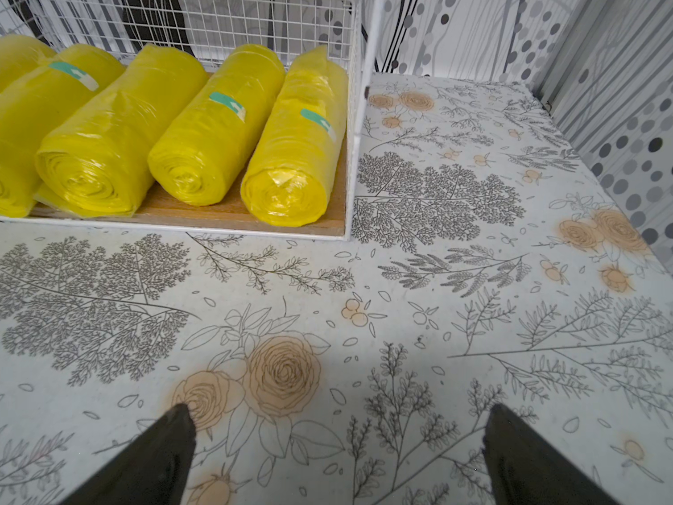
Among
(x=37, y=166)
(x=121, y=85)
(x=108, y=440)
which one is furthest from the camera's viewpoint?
(x=121, y=85)

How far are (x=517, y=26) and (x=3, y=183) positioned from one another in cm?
50.4

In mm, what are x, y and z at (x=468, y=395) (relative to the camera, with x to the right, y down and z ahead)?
(70, 70, 157)

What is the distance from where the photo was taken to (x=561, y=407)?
157mm

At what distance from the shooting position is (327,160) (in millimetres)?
181

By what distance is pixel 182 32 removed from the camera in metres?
0.369

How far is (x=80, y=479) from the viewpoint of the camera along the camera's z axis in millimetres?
128

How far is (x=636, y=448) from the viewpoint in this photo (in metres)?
0.148

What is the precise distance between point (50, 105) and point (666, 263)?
0.510 meters

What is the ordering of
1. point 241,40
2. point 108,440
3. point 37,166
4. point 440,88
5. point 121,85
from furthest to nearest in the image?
point 241,40 → point 440,88 → point 121,85 → point 37,166 → point 108,440

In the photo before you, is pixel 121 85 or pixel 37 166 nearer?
pixel 37 166

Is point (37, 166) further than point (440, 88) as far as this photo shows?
No

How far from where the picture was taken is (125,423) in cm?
14.0

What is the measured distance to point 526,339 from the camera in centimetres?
17.8

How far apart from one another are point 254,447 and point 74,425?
0.083 metres

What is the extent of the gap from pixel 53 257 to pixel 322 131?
183 mm

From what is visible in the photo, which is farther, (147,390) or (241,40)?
(241,40)

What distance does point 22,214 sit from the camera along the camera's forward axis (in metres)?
0.188

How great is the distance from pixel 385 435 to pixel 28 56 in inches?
13.37

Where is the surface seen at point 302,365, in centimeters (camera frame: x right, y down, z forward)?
(-1.8, 5.6, 16.0)

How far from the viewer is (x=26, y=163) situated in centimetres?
18.0

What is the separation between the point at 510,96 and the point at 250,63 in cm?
30.3

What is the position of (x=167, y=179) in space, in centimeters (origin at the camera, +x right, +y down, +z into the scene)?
(-10.3, -4.2, 18.4)
